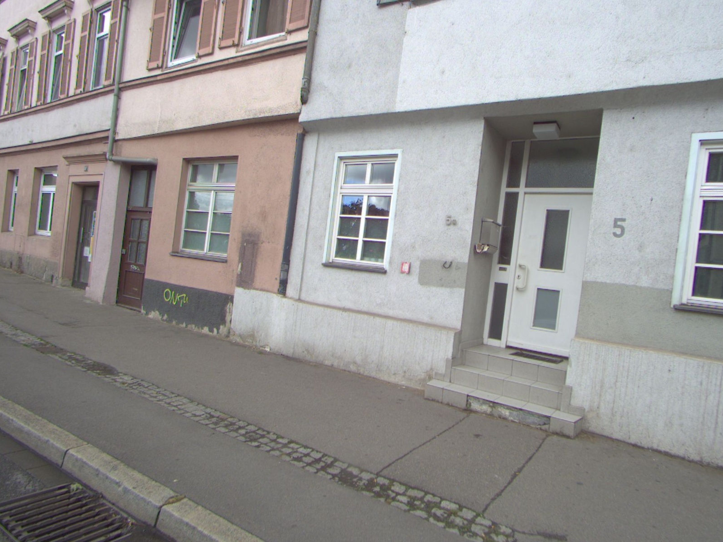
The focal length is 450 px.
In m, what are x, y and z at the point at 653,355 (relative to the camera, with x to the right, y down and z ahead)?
(2.86, 0.80, 4.17)

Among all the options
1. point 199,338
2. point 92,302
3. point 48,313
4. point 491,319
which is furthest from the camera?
point 92,302

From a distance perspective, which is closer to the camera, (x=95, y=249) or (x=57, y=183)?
(x=95, y=249)

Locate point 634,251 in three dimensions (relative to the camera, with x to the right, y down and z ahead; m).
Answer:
(2.86, -0.20, 4.51)

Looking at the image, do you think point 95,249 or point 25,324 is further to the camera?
point 95,249

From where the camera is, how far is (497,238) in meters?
6.01

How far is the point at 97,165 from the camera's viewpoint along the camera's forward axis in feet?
35.3

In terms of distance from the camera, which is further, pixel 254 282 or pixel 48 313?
pixel 48 313

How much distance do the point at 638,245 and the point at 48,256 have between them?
1345 centimetres

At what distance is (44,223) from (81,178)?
333cm

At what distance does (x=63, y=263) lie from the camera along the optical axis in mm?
11577

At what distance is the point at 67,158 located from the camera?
1145cm

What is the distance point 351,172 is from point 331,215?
0.79 metres

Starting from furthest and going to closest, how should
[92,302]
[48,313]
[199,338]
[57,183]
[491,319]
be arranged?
[57,183] → [92,302] → [48,313] → [199,338] → [491,319]

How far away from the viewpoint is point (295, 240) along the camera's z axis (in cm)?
727

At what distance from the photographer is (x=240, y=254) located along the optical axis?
309 inches

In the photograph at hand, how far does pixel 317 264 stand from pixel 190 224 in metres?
3.47

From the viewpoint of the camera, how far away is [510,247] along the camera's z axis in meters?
7.24

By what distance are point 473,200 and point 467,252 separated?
2.08 feet

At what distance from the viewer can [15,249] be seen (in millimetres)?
13749

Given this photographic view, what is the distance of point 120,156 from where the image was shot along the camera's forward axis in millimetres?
10188

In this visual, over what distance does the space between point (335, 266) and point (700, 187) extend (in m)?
4.54

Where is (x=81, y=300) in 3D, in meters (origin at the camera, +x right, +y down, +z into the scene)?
(-6.15, 0.63, 10.22)
